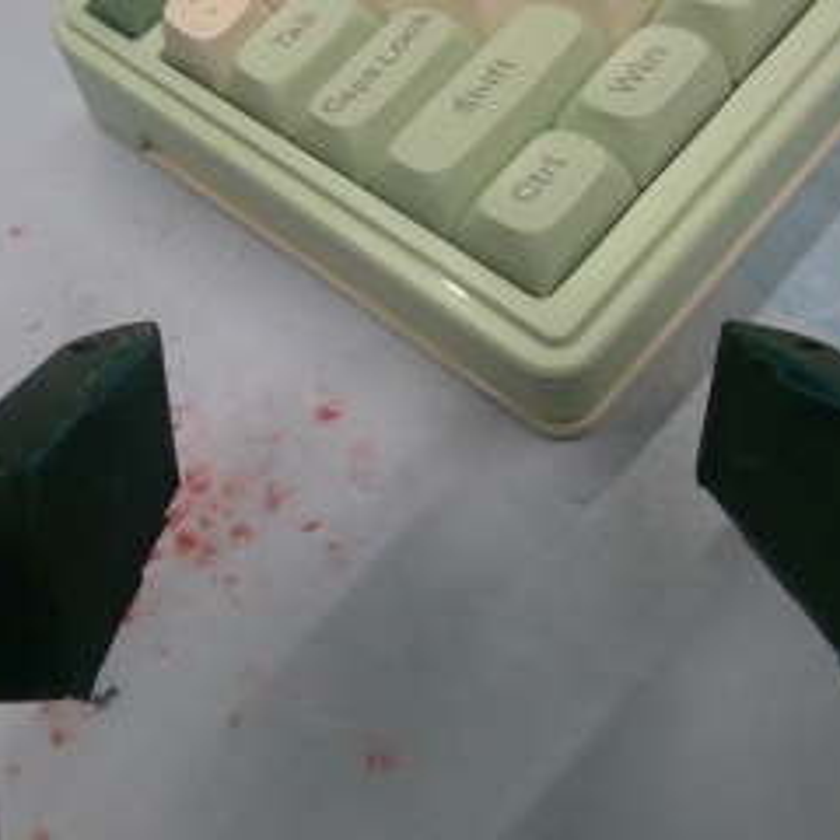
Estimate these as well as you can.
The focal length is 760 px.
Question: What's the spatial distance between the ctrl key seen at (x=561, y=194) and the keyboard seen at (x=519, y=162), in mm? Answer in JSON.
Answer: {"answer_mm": 9}

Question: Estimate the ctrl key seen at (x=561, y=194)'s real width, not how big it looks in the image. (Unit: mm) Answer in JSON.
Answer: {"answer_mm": 22}

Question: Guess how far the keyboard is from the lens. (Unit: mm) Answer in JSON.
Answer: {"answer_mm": 112}

